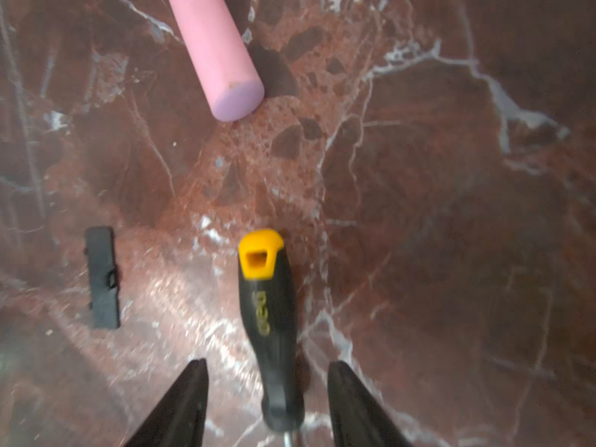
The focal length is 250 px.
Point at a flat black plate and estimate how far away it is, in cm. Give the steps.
Pixel: (102, 278)
Endpoints: (98, 226), (107, 328)
Size in the image = sqrt((107 - 98)^2 + (328 - 226)^2) = 102 px
True size: about 5.8 cm
Depth = focal length * true size / size in the image = 250 * 5.8 / 102 = 14.2 cm
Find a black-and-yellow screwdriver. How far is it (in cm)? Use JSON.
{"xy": [266, 304], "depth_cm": 10.6}
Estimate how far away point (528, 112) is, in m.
0.104
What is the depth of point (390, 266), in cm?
11.9
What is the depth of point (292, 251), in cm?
12.8
